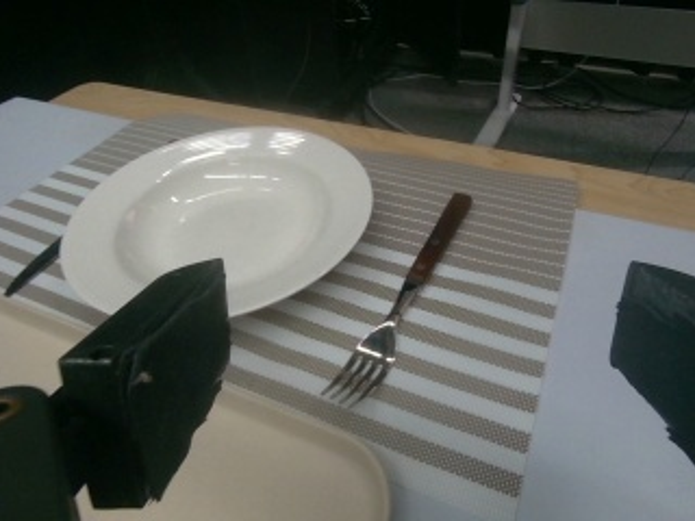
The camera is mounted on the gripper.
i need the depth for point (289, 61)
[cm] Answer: 152.6 cm
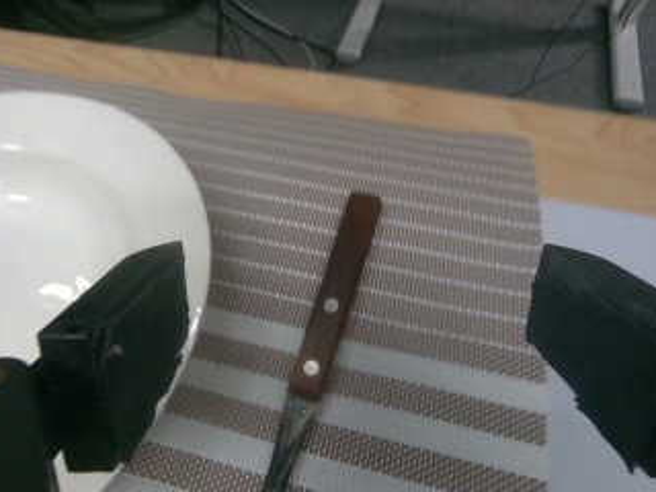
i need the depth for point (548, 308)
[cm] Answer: 9.0 cm
